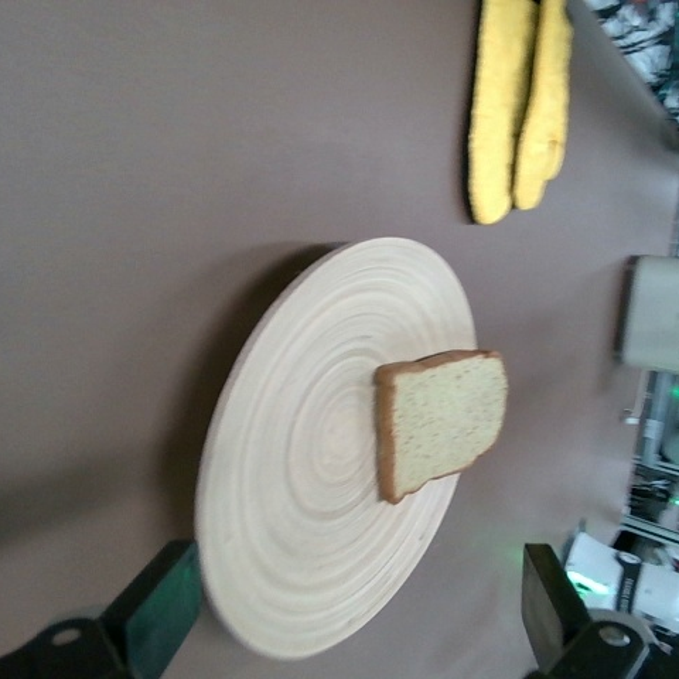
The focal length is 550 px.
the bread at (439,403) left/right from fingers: 4.4 cm right
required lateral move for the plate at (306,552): Left
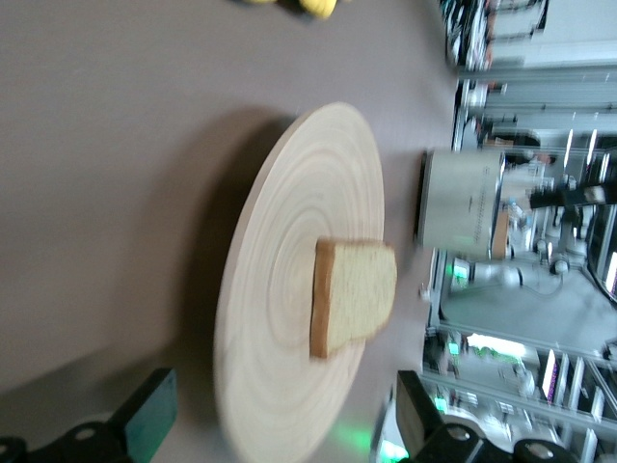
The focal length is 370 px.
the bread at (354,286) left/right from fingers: 5.3 cm right
